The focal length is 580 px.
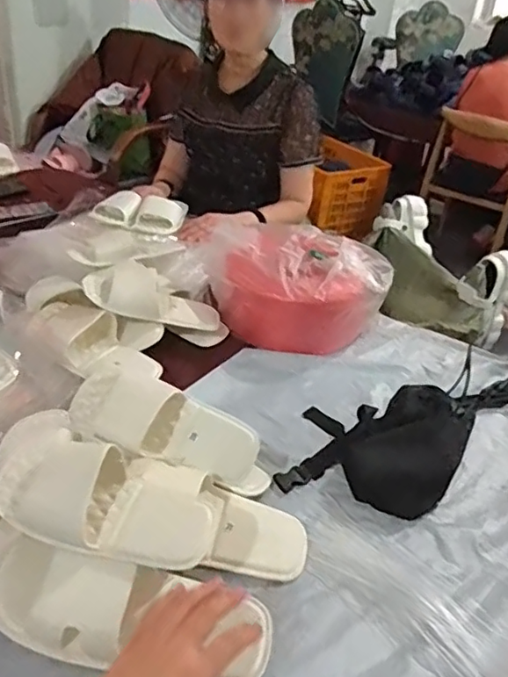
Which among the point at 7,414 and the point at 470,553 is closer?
the point at 470,553

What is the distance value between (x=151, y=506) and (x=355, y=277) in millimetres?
550

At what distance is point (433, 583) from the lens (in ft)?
2.198

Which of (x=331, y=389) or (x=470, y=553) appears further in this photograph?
(x=331, y=389)

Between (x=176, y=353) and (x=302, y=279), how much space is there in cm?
25.6

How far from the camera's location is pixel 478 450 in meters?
0.861

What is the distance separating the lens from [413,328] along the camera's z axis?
112.6cm

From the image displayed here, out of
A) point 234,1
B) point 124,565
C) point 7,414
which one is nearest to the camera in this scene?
point 124,565

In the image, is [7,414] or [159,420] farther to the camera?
[7,414]

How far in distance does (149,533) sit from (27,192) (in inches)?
48.09

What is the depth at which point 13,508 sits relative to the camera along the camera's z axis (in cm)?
58.9

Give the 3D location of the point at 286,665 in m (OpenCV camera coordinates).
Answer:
(0.031, 0.322, 0.574)

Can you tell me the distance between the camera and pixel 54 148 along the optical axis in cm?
239.9

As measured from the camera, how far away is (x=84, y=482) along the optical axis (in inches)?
23.24

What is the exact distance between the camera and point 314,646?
0.595 metres

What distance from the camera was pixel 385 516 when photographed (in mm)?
740

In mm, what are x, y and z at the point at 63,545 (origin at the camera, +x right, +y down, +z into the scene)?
(-190, 207, 579)

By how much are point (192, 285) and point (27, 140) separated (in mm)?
1815

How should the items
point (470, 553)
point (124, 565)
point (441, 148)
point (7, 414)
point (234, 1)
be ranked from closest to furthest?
point (124, 565) → point (470, 553) → point (7, 414) → point (234, 1) → point (441, 148)

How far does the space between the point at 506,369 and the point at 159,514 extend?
0.689m

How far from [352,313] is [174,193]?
2.482ft

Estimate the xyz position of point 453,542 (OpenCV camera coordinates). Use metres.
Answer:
(0.243, 0.248, 0.711)

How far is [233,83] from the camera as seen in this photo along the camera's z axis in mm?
1450
